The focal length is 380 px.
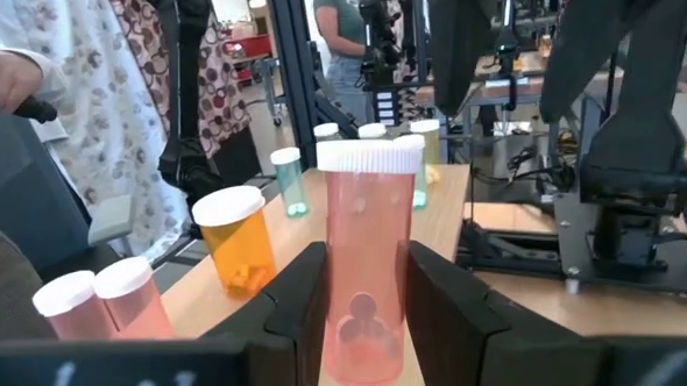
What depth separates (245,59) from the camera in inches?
173.39

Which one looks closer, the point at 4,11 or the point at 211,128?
the point at 4,11

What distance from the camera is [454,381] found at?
0.073m

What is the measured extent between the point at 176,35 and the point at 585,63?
61.7cm

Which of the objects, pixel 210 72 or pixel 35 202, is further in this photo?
pixel 210 72

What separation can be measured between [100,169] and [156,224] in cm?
50.9

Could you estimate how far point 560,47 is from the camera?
0.351ft

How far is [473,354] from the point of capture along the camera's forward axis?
0.213ft

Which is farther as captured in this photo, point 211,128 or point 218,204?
point 211,128

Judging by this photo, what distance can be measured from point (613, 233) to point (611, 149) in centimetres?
9.3

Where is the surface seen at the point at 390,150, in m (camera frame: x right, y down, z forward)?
(0.010, -0.009, 0.083)

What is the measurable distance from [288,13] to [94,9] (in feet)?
7.469

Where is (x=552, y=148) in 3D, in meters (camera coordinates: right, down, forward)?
(1.343, -0.289, 2.435)

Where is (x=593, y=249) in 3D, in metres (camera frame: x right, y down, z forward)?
(0.285, 0.064, 0.432)

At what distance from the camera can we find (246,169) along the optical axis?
3.243 meters

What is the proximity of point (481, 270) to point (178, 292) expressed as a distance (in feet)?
1.149

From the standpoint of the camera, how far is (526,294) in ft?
1.385

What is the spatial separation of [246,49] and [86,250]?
3.823 m

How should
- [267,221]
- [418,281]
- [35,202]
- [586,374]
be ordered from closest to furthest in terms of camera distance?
[586,374]
[418,281]
[267,221]
[35,202]

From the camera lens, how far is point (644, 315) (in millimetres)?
373

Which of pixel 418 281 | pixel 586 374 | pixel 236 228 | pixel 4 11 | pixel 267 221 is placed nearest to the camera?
pixel 586 374

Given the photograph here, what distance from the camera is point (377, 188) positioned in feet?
0.278

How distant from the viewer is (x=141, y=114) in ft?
7.730
